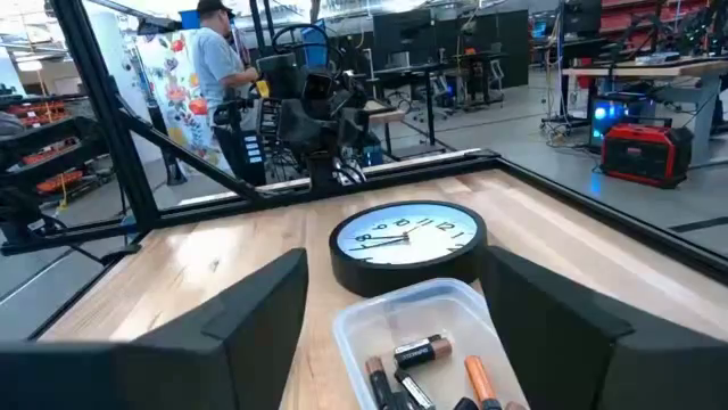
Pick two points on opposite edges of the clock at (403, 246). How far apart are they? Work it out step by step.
Real span ≈ 18.6 cm
Endpoints: (331, 257), (486, 234)
Span in the image = √((486 − 331)² + (257 − 234)²) = 157 px
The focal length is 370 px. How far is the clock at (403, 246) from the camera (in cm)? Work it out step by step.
Distance from the camera = focal length × real span / span in the image = 370 × 18.6 / 157 = 43.8 cm
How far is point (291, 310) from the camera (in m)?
0.089
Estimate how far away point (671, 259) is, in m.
0.379
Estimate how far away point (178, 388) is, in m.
0.044
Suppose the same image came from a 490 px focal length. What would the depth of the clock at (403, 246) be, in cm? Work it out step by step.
Distance from the camera = focal length × real span / span in the image = 490 × 18.6 / 157 = 58.1 cm
